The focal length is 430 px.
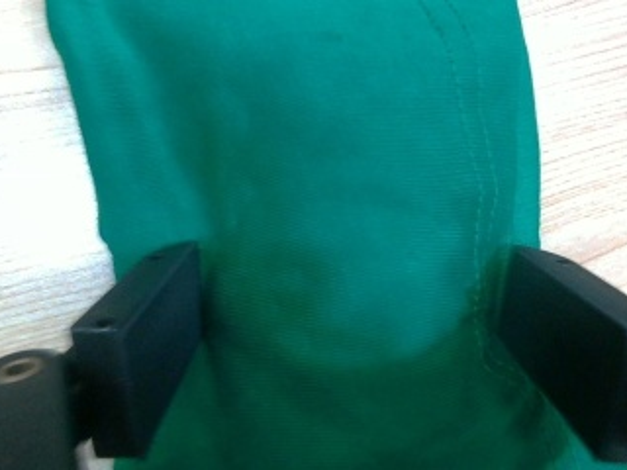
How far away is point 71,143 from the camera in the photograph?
111mm

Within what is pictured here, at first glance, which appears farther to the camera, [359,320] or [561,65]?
[561,65]

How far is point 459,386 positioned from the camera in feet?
0.297

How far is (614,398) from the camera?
2.62 inches

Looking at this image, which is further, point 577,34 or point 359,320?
point 577,34

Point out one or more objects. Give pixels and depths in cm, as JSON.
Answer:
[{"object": "cloth", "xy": [336, 187], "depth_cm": 9.4}]

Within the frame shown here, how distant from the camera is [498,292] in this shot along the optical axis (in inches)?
3.70

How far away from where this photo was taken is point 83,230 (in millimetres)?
109

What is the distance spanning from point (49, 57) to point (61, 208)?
0.044 meters

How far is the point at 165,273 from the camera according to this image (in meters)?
0.078

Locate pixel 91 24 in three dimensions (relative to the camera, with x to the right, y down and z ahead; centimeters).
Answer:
(-5.1, -4.9, 9.6)

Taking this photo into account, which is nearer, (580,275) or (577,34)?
(580,275)

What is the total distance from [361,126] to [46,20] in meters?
0.098

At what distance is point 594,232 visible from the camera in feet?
0.393

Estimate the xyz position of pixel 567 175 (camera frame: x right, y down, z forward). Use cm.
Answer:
(7.3, -1.7, 12.2)

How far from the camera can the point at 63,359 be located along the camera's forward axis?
0.206 feet

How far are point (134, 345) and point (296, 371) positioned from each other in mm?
36
